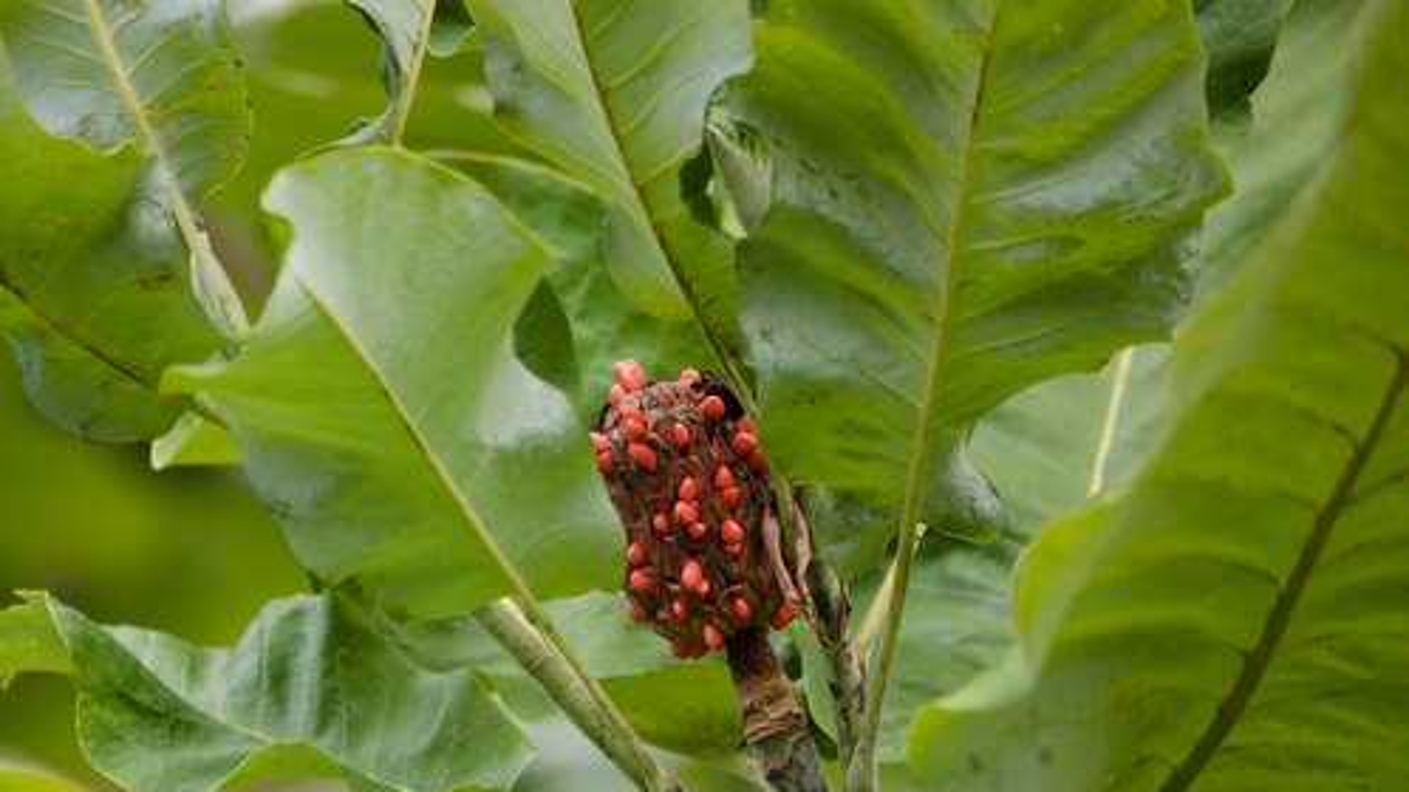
- Quick check: width of the bumpy red seed pod?
1. 2 cm
2. 4 cm
3. 1 cm
4. 8 cm
- 2
- Estimate the distance between the camera and the twig at (x=649, y=770).
1. 107 cm
2. 234 cm
- 1
- For this image, determine the depth of the green leaf at (x=261, y=708).
1. 119 cm
2. 61 cm
- 1
